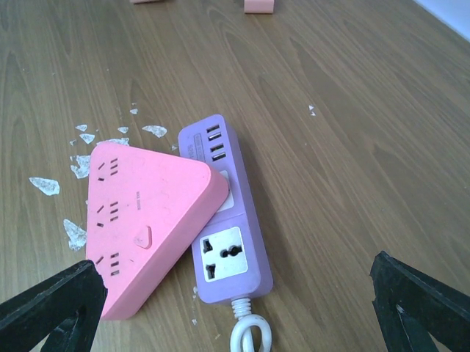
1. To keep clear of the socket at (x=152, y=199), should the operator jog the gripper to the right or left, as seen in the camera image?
right
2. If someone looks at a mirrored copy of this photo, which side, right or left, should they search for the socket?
right
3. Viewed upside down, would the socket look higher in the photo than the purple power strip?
no
